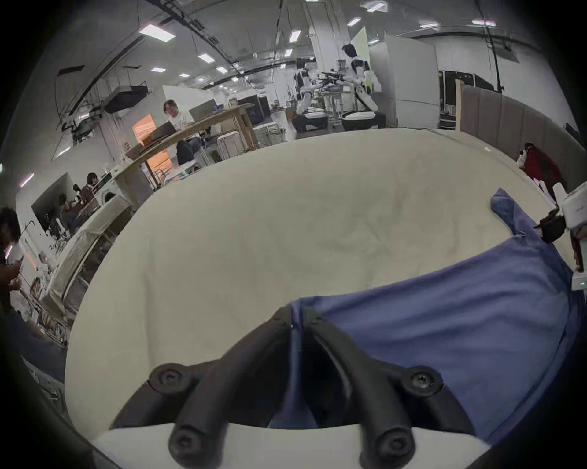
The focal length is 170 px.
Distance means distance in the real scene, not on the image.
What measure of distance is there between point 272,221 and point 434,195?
325 millimetres

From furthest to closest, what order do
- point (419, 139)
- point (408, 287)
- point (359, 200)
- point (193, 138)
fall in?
point (193, 138), point (419, 139), point (359, 200), point (408, 287)

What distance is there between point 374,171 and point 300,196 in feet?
0.645

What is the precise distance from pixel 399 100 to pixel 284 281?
332.4 centimetres

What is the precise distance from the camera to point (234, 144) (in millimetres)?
2226

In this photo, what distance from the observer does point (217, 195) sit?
0.455 m

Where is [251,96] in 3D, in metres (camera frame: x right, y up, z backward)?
(-1.734, 5.654, -5.463)

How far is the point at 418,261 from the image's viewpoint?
0.185 metres

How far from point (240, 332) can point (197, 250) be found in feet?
0.618

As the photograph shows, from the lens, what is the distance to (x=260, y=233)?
0.944 ft

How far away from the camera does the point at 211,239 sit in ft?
1.010

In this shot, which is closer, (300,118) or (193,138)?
(193,138)

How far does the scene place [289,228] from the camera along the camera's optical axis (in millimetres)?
282

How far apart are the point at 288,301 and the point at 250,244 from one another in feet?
0.401

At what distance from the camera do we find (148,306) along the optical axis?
21.4 centimetres

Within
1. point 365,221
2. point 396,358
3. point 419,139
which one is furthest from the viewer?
point 419,139

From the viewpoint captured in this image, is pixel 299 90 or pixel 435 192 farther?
pixel 299 90

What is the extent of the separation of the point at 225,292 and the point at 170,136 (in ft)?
6.348

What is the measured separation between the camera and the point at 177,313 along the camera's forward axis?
0.651ft

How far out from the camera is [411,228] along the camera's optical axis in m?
0.226

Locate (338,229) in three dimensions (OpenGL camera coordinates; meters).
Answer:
(0.067, 0.008, -0.257)

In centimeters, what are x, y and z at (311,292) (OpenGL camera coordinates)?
(2.0, -6.6, -19.2)

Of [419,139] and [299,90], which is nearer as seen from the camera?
[419,139]
